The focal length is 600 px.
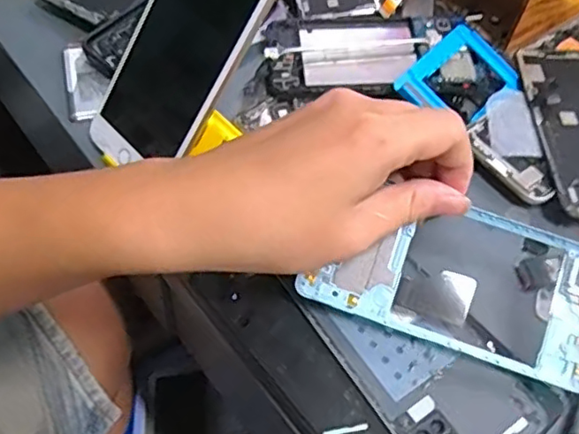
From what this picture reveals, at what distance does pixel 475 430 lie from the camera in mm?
292

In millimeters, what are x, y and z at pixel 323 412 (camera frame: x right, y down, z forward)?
(17, 95, 294)

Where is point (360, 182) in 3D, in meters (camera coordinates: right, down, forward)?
(0.031, -0.015, 0.259)

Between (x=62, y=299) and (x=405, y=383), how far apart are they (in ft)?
1.13

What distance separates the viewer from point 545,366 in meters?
0.30

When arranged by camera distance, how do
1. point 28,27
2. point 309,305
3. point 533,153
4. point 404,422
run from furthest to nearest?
1. point 28,27
2. point 533,153
3. point 309,305
4. point 404,422

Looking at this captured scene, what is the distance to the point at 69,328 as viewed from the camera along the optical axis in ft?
1.79

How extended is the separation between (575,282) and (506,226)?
1.76 inches

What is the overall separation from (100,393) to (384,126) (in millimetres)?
411

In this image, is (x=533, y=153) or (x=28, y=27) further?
(x=28, y=27)

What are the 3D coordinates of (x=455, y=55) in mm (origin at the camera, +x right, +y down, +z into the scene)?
(124, -121, 438)

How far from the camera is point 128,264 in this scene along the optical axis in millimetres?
267

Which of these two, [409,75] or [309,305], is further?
[409,75]

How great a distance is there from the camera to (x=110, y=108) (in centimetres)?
38.1

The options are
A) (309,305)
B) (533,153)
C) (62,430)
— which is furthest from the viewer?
(62,430)

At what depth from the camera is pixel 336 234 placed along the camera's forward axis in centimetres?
26.6

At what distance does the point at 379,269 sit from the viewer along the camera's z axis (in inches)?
12.37

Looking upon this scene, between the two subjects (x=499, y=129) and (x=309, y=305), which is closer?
(x=309, y=305)

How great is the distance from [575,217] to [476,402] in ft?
0.49

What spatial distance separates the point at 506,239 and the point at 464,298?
3.41 inches

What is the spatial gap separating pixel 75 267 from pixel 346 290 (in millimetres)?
132

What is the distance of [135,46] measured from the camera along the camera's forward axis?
366mm

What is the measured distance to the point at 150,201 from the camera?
26.1cm
